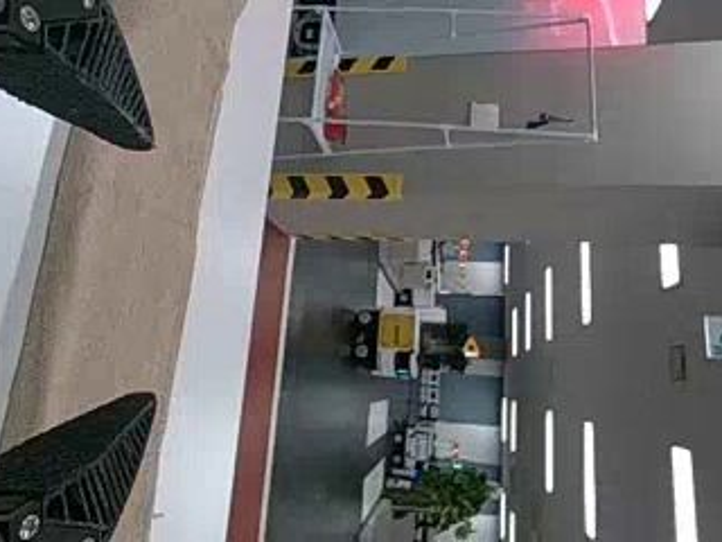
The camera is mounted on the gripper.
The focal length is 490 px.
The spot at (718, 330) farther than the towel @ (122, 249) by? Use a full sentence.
How much farther the spot at (718, 330) is than the towel @ (122, 249) from the camera: 2.36 m.
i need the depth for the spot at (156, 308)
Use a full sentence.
Measured from the camera, the spot at (156, 308) is 0.41 m away.
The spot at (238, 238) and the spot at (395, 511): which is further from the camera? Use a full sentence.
Between the spot at (238, 238) and the spot at (395, 511), the object deeper in the scene is the spot at (395, 511).
